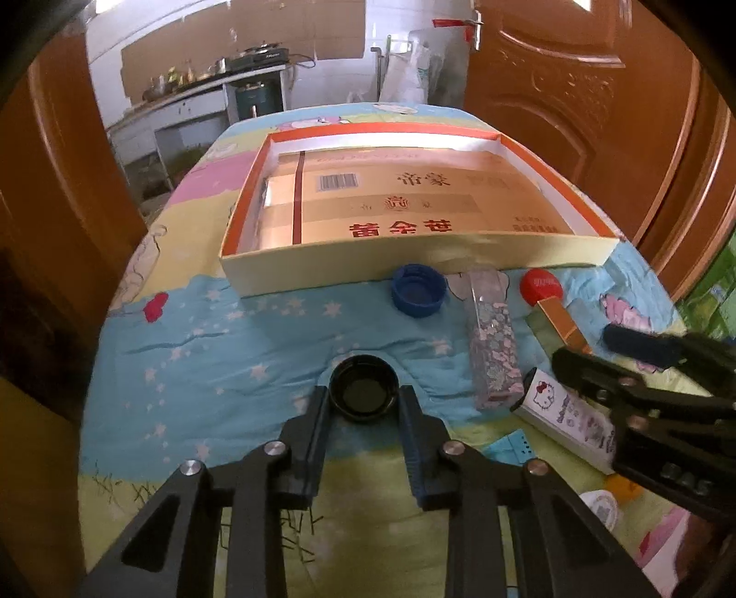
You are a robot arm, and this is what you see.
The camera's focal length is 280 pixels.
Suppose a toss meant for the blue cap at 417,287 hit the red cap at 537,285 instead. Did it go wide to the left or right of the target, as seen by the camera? Right.
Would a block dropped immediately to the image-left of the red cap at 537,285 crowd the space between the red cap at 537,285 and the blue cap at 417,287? Yes.
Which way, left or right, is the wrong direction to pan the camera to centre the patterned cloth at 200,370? Right.
